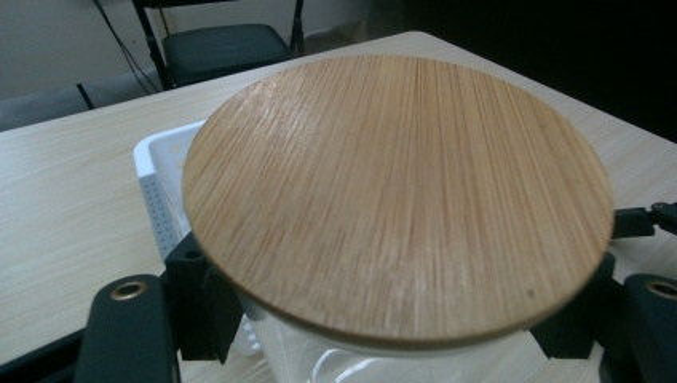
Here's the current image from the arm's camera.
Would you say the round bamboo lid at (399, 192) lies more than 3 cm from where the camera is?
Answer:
Yes
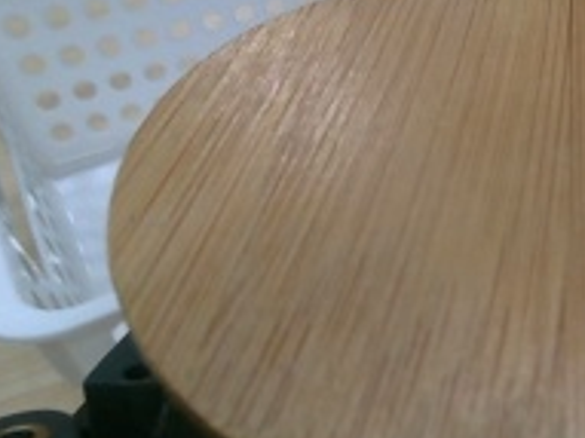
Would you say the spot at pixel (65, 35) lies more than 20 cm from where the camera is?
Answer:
Yes
